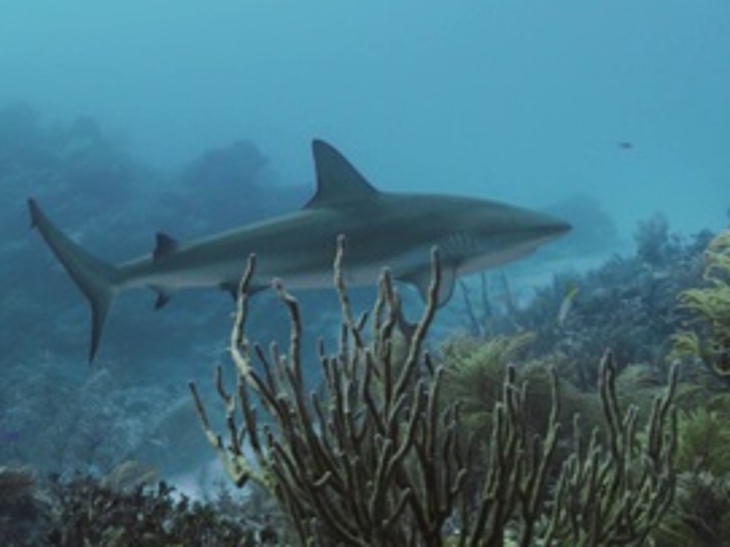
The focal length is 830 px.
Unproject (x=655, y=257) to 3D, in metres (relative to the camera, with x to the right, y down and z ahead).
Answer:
(8.03, -0.39, 23.77)

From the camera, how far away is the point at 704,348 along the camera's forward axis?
6.24 metres

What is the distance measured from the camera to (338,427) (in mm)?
2588

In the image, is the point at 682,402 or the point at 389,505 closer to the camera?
the point at 389,505

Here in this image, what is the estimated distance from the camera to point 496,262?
833 cm

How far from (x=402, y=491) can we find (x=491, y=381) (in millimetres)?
4710

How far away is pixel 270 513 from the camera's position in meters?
6.99

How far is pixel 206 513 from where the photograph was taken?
14.7ft

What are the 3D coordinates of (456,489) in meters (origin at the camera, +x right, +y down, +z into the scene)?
(0.28, 0.67, 2.57)

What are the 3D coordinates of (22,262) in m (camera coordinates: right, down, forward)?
(-10.97, -0.32, 26.18)

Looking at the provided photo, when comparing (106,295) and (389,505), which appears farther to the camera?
(106,295)

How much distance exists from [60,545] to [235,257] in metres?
4.00

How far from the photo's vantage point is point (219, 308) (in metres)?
24.6

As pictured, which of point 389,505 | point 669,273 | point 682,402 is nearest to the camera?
point 389,505

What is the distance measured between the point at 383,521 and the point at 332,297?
23.5 metres

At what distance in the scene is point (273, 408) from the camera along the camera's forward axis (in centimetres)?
266

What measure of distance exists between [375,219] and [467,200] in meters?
1.04

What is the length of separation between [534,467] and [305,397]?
36.4 inches

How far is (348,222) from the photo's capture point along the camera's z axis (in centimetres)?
798

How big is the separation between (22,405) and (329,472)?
18.3 meters

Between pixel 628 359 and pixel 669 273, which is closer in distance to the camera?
pixel 628 359

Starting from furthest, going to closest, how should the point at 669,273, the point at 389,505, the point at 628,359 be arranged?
the point at 669,273, the point at 628,359, the point at 389,505

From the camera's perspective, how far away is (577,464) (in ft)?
9.74
